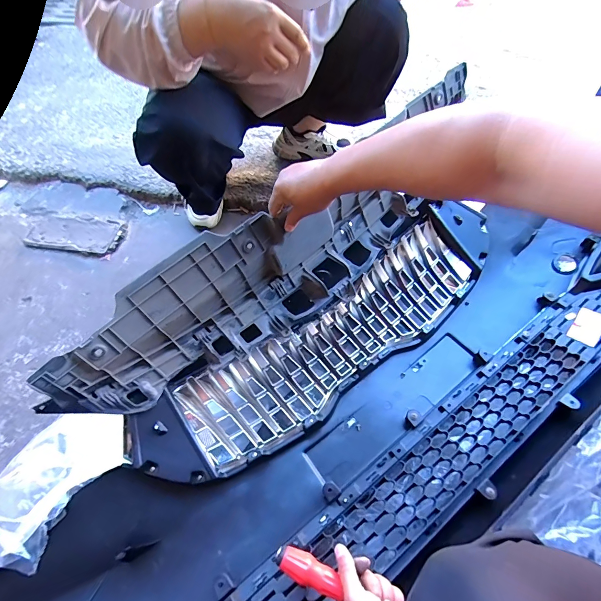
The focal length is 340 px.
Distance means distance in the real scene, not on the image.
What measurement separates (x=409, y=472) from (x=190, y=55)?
29.97 inches

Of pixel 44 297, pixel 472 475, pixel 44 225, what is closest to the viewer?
pixel 472 475

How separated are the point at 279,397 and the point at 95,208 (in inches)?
32.01

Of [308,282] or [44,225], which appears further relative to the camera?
[44,225]

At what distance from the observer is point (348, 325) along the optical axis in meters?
0.73

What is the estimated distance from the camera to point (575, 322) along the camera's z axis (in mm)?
670

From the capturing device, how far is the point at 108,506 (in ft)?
1.78

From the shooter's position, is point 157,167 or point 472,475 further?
point 157,167

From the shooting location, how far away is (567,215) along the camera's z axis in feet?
0.91

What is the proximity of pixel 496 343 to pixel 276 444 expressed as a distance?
0.50m

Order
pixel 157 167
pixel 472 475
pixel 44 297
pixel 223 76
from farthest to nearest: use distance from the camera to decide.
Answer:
pixel 44 297, pixel 223 76, pixel 157 167, pixel 472 475

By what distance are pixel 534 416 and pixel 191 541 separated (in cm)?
61.1

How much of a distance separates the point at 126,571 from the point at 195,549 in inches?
4.21

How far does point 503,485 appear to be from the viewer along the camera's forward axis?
0.57 meters

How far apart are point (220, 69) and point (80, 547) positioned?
0.90 m

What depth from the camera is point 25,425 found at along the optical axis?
698 millimetres

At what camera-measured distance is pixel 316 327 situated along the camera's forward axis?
0.72 m

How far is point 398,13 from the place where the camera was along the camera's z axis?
26.07 inches

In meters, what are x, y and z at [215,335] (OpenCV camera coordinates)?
(-0.154, 0.063, 0.616)

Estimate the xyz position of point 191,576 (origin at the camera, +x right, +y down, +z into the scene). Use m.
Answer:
(-0.168, 0.424, 0.525)

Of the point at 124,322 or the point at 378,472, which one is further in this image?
the point at 378,472

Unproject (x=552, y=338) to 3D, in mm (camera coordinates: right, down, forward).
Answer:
(493, 74, 668)

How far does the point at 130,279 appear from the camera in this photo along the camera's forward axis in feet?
2.94
